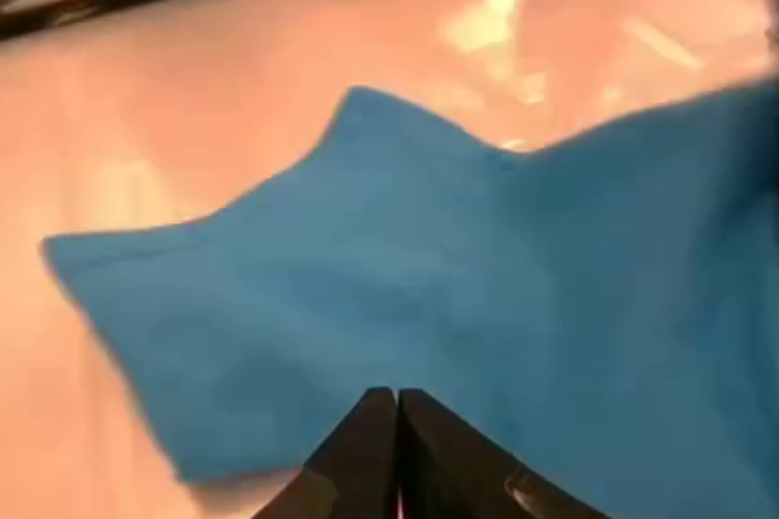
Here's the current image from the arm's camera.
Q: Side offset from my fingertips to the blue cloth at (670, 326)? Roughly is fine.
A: 10cm to the right
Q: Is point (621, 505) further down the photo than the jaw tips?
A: yes
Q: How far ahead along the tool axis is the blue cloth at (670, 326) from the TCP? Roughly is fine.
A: around 10cm
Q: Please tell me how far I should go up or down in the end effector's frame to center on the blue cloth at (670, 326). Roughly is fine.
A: 2cm down
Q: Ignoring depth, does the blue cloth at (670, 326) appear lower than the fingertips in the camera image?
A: no
